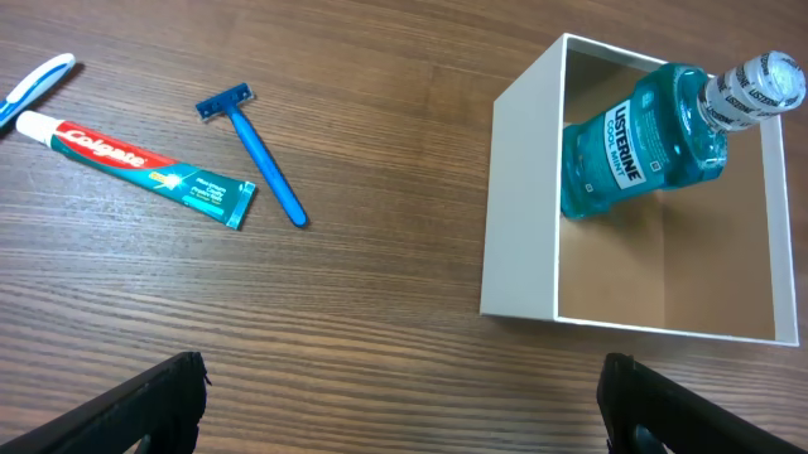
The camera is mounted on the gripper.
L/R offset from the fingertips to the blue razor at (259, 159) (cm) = left by 10.3
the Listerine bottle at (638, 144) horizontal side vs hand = right
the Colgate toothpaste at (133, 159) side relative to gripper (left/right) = left
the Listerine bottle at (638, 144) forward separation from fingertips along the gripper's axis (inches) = 7.2
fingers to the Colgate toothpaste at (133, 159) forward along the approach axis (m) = 0.190
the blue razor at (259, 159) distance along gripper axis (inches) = 8.3
